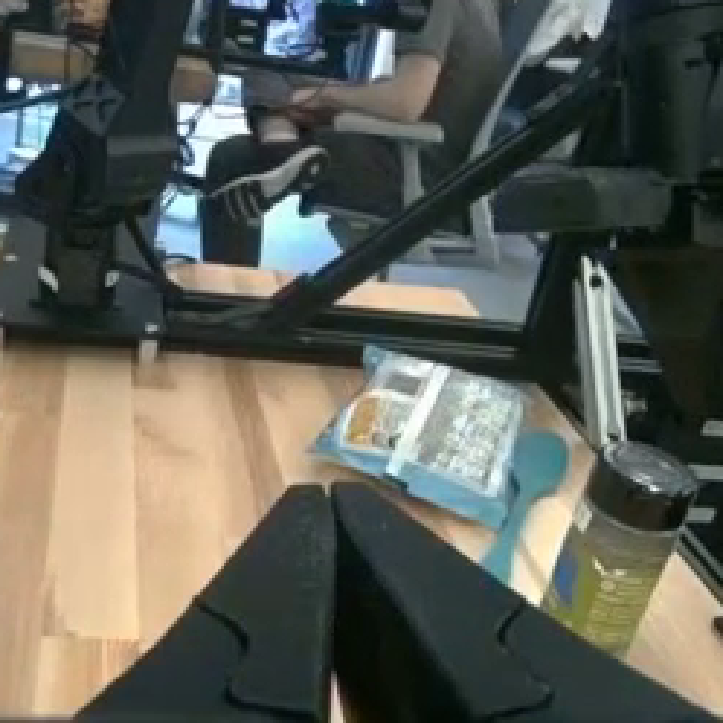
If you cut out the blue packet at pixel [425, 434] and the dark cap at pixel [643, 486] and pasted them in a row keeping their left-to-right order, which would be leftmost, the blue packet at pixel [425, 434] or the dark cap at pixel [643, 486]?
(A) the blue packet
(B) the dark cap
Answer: A
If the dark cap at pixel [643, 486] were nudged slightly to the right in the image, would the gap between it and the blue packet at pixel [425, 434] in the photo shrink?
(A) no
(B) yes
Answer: A
